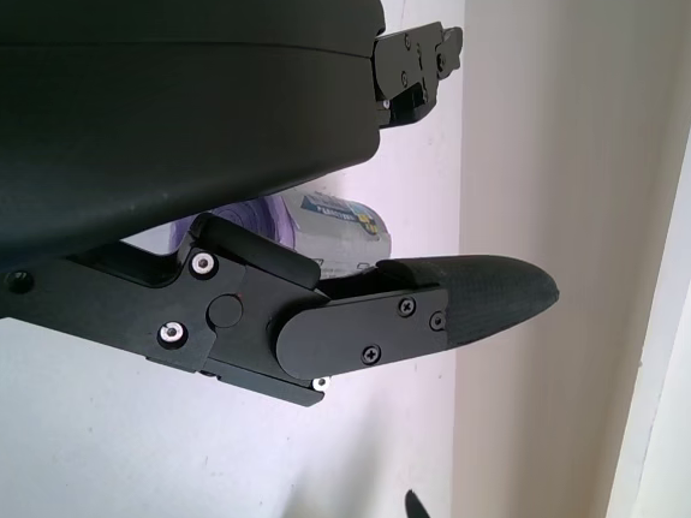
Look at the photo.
Estimate the camera's range to the surface at [283, 299]. Measure in meters. Round it. Answer in JSON.
Answer:
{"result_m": 0.08}
Range to the can @ [338, 222] (meters)? Round it. Answer in JSON.
Answer:
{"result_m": 0.19}
Given 0.88m, is the surface at [684, 111] nearer the camera than that? Answer in JSON.
Answer:
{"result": true}
How much more depth does the surface at [548, 376] have than the surface at [309, 507] (meters)? Round it. Answer in JSON.
Answer:
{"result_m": 0.28}
How much distance separates the camera from the surface at [331, 337] (meters)? Round it. Answer in JSON.
Answer:
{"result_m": 0.09}
